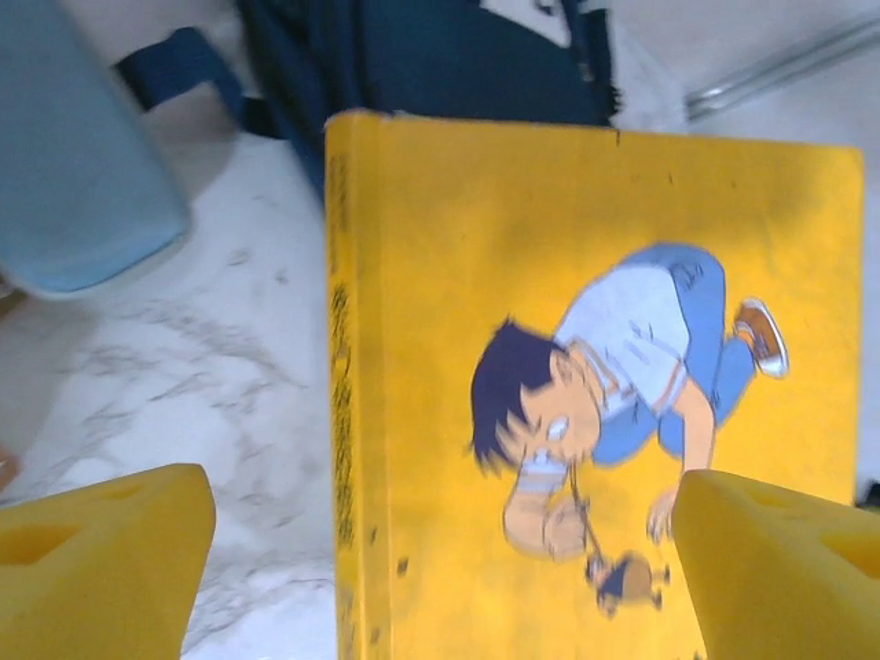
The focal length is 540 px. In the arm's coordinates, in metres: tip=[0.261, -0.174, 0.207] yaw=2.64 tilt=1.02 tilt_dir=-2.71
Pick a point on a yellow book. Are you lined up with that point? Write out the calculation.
Yellow book: at (582, 315)
Going straight down, the gripper lands at: (337, 486)
Error right in the picture ≈ 0.047 m
Error up in the picture ≈ 0.042 m
Picture right, in the arm's axes = (cos(yaw), sin(yaw)) = (cos(2.64), sin(2.64)) = (-0.877, 0.481)
Picture up, in the arm's axes = (-sin(yaw), cos(yaw)) = (-0.481, -0.877)
Move = error right * picture right + error up * picture up = 0.047 * (-0.877, 0.481) + 0.042 * (-0.481, -0.877) = (-0.061, -0.014) m
Target = tip + move = (0.261, -0.174) + (-0.061, -0.014) = (0.200, -0.188) m
Distance to move = sqrt((-0.061)^2 + (-0.014)^2) = 0.063 m
Lined up (within 0.02 m)? 0.063 >= 0.02, so no
